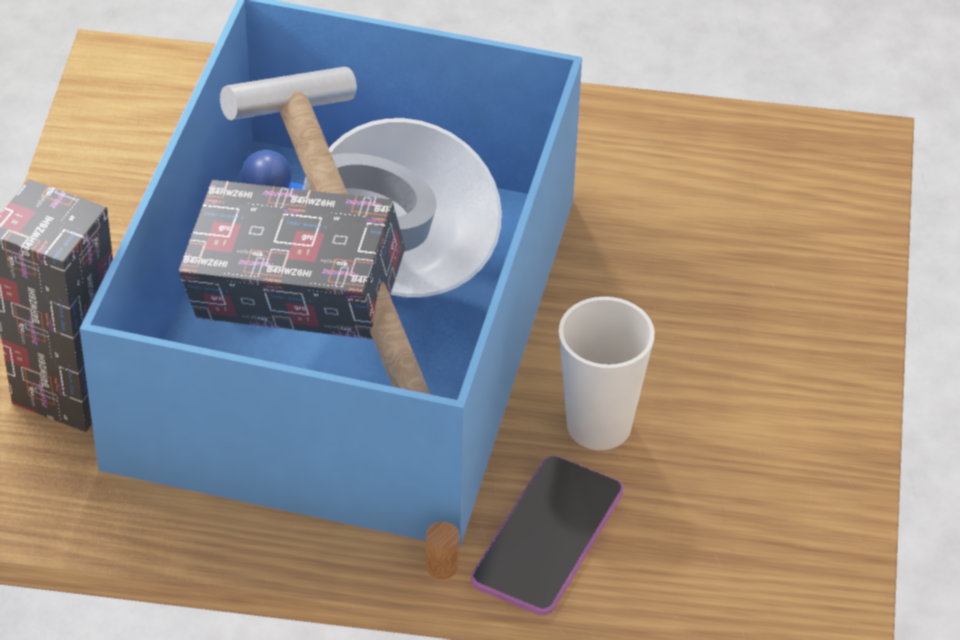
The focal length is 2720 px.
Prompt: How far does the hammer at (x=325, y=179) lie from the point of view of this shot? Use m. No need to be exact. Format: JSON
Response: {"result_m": 2.1}

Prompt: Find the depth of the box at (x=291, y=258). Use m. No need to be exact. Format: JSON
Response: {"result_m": 2.1}

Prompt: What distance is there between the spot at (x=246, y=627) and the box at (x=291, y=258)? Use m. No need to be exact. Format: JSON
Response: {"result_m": 1.2}

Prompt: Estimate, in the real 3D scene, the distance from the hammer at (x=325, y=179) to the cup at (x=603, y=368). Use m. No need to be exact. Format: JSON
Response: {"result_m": 0.3}

